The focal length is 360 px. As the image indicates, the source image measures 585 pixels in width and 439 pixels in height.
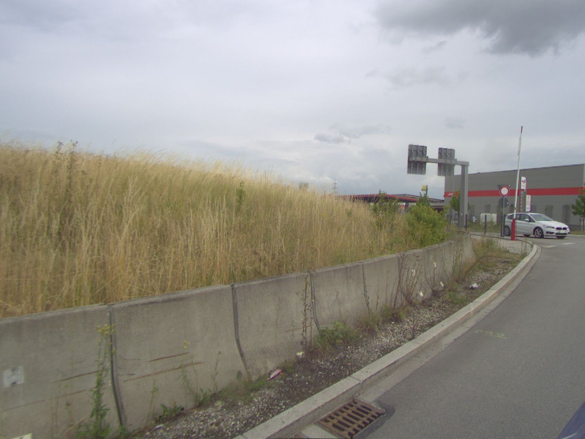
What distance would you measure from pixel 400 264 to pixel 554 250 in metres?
10.9

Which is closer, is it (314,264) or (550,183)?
(314,264)

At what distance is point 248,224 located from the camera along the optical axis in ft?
22.1

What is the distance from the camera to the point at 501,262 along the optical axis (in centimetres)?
900

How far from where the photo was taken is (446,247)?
6.64 metres

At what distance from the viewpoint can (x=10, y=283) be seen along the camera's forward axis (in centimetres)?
317

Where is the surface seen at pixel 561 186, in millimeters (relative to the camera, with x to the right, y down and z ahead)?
(38620, -4597, 50269)

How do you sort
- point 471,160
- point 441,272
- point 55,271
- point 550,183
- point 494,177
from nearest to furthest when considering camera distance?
point 55,271 < point 441,272 < point 471,160 < point 550,183 < point 494,177

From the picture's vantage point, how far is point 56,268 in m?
4.03

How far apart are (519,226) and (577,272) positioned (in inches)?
671

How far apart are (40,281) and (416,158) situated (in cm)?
3739

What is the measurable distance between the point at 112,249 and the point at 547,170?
6272 centimetres

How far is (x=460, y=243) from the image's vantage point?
761 cm

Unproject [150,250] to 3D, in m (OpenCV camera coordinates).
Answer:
(-1.73, 0.37, 4.52)

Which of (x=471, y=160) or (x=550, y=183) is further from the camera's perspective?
(x=550, y=183)

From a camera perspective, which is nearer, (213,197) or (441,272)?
(441,272)

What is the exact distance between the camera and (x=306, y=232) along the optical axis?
24.6 ft

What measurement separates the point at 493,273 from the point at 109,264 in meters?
7.65

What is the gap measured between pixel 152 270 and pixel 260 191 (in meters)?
5.47

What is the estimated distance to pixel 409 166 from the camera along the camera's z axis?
1486 inches

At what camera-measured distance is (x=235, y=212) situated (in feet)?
26.8

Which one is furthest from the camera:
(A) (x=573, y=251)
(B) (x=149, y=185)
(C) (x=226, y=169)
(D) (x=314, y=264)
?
(A) (x=573, y=251)

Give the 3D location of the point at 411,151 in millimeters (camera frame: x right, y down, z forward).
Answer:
(12620, -6911, 37681)
